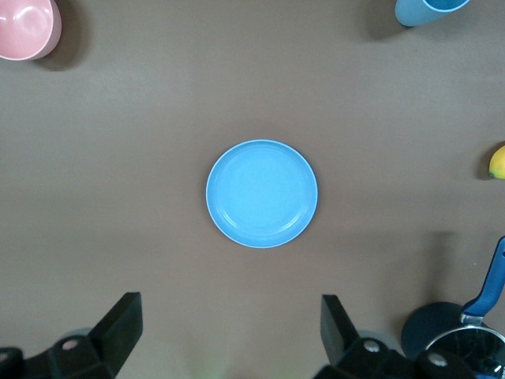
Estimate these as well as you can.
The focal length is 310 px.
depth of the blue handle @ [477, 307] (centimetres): 51.8
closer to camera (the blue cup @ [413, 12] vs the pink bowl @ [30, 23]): blue cup
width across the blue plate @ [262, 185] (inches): 7.9
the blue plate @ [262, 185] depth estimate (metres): 0.560
